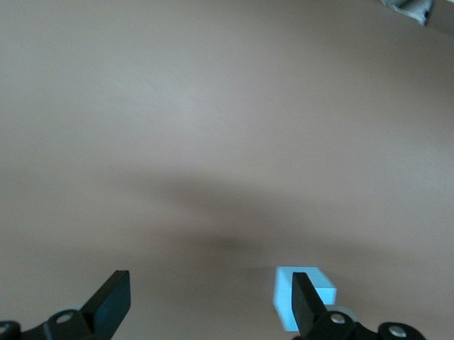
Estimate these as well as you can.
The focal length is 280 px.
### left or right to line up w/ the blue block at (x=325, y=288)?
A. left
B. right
B.

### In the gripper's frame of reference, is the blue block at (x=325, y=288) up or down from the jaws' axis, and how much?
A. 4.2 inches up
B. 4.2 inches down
B.

